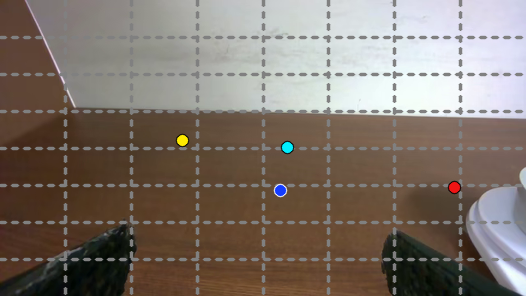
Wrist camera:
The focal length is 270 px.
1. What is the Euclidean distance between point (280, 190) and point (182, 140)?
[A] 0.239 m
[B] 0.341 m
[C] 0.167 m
A
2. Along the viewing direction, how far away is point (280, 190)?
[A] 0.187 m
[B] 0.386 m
B
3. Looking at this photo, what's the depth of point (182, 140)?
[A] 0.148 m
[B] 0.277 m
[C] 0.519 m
C
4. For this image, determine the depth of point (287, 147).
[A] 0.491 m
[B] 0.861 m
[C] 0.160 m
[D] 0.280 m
A
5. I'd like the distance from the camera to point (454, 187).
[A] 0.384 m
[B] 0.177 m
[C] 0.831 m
A
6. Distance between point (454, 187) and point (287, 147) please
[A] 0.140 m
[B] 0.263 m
B
